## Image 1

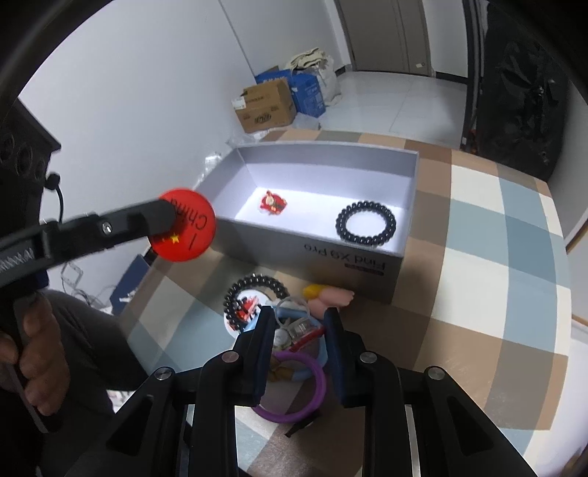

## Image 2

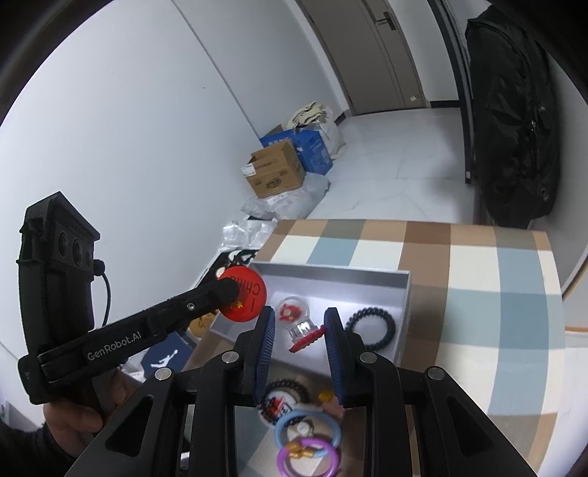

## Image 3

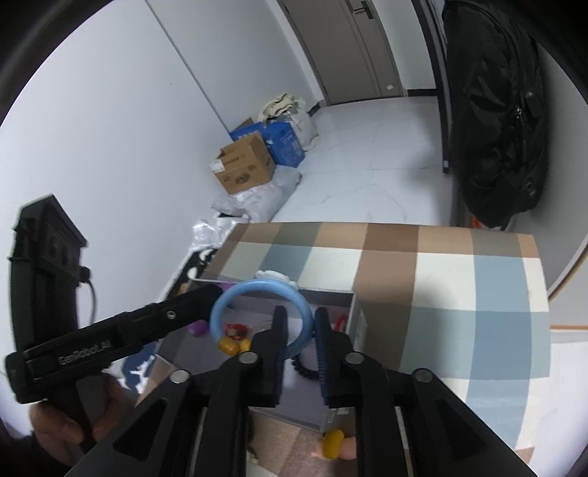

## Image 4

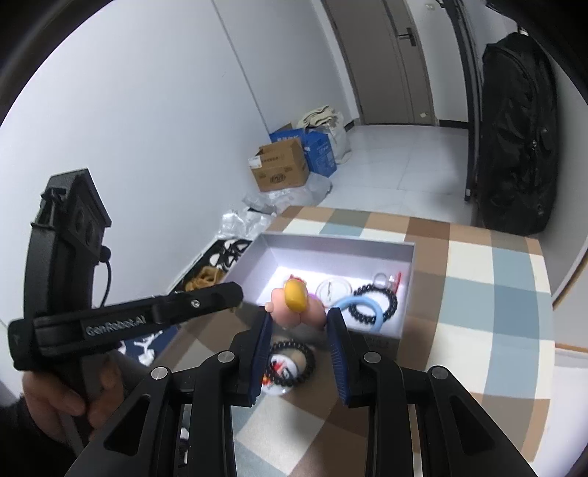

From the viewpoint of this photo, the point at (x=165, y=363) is 9 inches away.
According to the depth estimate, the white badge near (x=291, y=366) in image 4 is 8 inches from the camera.
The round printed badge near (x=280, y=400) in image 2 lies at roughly 7 inches from the camera.
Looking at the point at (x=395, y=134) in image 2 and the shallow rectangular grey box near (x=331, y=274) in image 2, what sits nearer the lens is the shallow rectangular grey box near (x=331, y=274) in image 2.
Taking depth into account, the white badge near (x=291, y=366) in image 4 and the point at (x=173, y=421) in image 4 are 6 inches apart.
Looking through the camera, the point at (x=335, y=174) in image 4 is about 56 inches away.
